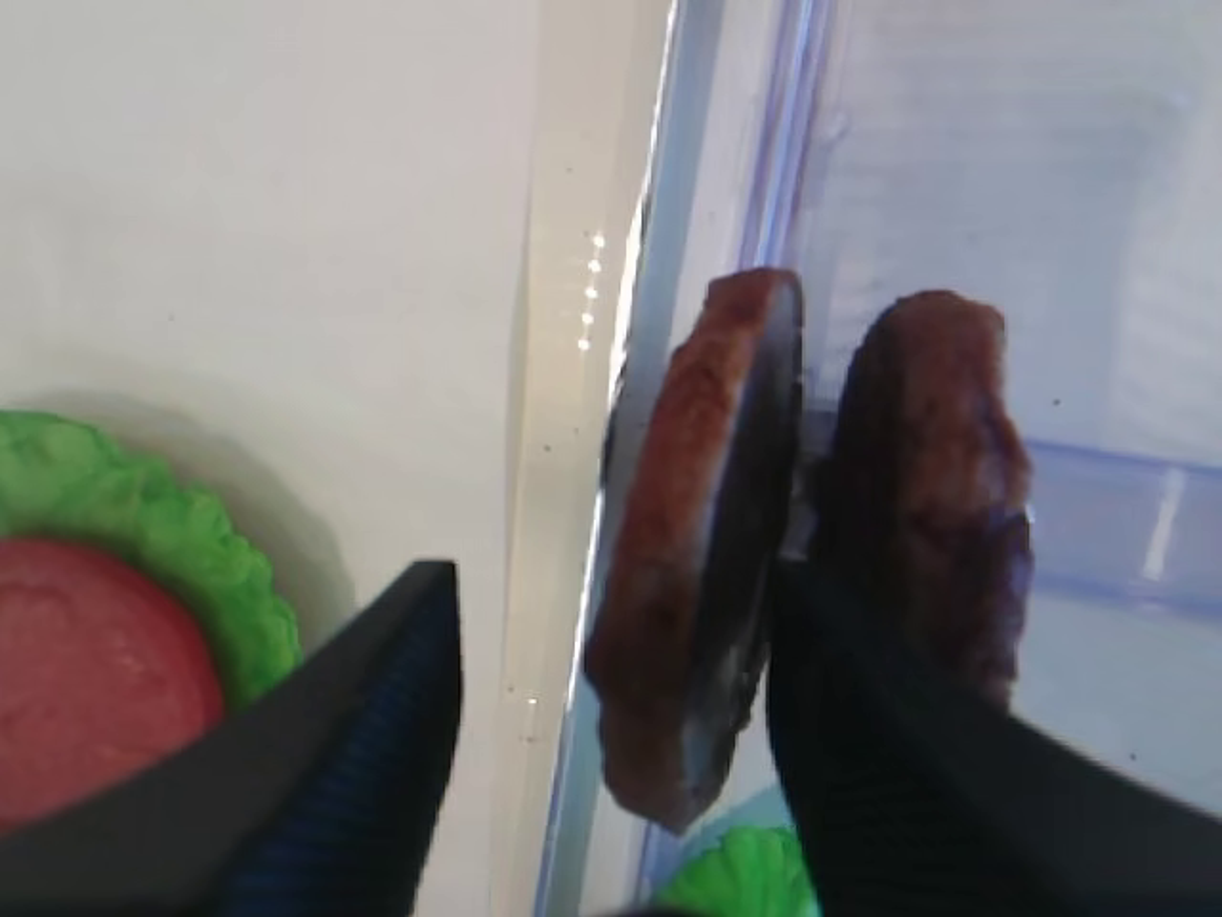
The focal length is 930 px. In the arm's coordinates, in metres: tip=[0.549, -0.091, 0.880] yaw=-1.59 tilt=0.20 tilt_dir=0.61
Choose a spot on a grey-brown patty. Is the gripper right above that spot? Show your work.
Grey-brown patty: pixel (695, 556)
Going straight down, the gripper lands at: (612, 620)
Gap right in the image ≈ 0.011 m
Gap up in the image ≈ 0.010 m
Image right, in the arm's axes = (cos(yaw), sin(yaw)) = (cos(-1.59), sin(-1.59)) = (-0.019, -1.000)
Image up, in the arm's axes = (-sin(yaw), cos(yaw)) = (1.000, -0.019)
Move = gap right · image right + gap up · image up = 0.011 · (-0.019, -1.000) + 0.010 · (1.000, -0.019) = (0.010, -0.011) m
New position = tip + move = (0.549, -0.091) + (0.010, -0.011) = (0.559, -0.102) m
Length of the move = √(0.010² + (-0.011)²) = 0.015 m
Lined up (within 0.02 m)? 0.015 < 0.02, so yes
